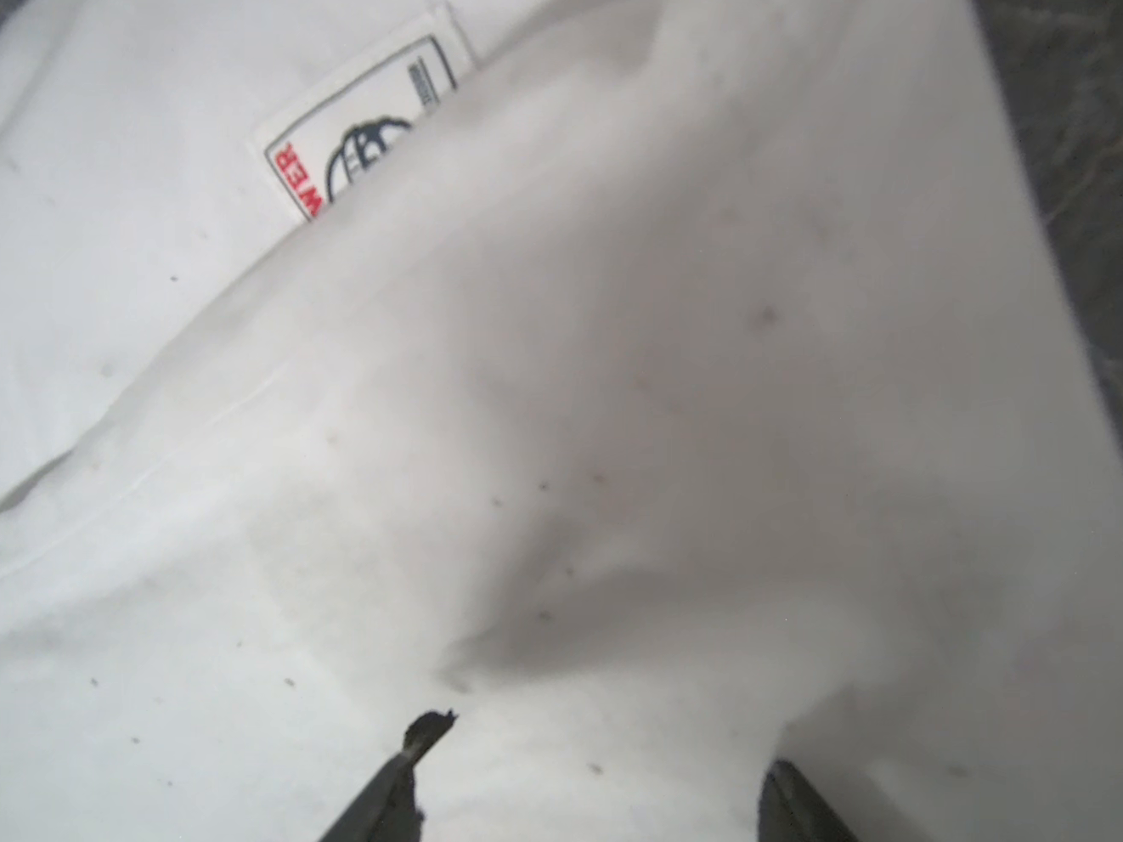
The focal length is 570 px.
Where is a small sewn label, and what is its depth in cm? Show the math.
Location: (351, 116)
Edge pixels: (278, 181), (458, 31)
Size in pixels = √((458 - 278)² + (181 - 31)²) = 234 px
Actual size ≈ 3.8 cm
Distance from the camera = focal length × actual size / size in pixels = 570 × 3.8 / 234 = 9.3 cm
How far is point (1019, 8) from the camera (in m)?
0.07
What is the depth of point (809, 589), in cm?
9.4
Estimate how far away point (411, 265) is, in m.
0.10
